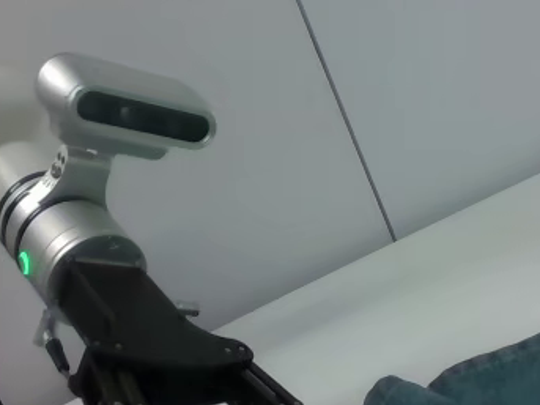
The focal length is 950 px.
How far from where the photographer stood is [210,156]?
0.887 m

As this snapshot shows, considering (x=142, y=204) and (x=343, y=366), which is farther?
(x=142, y=204)

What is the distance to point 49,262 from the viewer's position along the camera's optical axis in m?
0.532

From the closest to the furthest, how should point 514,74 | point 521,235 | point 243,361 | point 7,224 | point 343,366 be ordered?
1. point 243,361
2. point 7,224
3. point 343,366
4. point 521,235
5. point 514,74

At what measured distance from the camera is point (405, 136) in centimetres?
92.1

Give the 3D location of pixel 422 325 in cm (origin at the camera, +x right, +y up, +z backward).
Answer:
(11.3, -9.1, -70.6)

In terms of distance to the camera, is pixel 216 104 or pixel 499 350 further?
pixel 216 104

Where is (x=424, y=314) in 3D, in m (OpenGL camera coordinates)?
(0.118, -0.085, -0.728)

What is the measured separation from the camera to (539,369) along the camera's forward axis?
571mm

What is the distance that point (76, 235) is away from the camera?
0.539m

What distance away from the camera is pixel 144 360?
0.462 metres

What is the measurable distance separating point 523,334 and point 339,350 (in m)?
0.154

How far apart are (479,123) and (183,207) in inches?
11.87

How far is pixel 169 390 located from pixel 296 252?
1.484ft

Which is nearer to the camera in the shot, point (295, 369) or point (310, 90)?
point (295, 369)

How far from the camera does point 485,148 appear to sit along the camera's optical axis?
0.941 metres

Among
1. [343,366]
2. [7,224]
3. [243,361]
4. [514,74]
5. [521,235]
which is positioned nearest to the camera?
[243,361]

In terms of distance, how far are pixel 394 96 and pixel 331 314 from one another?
9.17 inches

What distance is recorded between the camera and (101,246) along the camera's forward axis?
1.777 feet

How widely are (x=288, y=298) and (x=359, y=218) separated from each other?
0.108m

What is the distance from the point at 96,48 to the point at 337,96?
22.7cm

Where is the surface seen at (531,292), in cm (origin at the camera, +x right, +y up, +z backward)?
(18.8, -6.5, -68.6)

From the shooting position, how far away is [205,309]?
2.989ft
